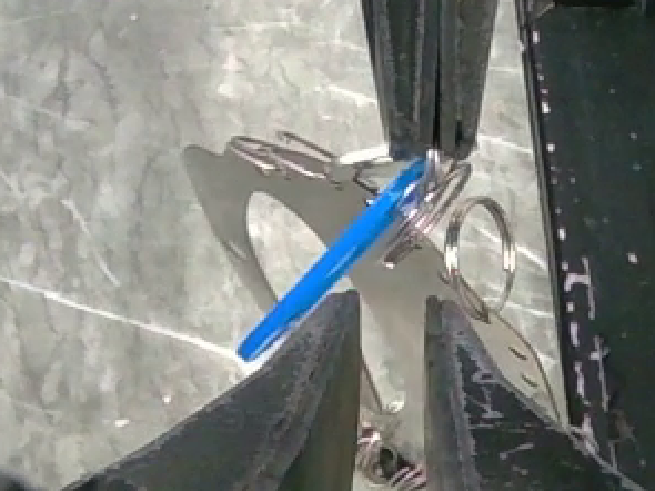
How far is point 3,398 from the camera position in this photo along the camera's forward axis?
1.195ft

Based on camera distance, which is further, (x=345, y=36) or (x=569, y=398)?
(x=345, y=36)

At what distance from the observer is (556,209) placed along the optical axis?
38.8 cm

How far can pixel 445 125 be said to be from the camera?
0.131 meters

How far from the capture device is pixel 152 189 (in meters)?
0.400

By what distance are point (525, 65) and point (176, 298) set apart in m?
0.184

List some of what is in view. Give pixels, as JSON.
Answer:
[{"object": "keyring", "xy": [509, 252]}]

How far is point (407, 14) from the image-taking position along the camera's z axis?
122 millimetres

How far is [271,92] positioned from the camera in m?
0.418

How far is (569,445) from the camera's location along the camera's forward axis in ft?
0.296

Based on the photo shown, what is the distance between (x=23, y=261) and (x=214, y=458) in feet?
1.048

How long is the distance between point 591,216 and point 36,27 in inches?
10.14

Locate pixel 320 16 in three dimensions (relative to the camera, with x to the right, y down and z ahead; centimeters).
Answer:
(-0.2, -10.4, 43.6)

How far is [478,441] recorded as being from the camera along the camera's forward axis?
0.090m

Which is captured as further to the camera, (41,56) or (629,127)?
(41,56)

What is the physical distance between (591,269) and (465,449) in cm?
30.2

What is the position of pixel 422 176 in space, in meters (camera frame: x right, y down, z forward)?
(0.015, -0.010, 0.144)
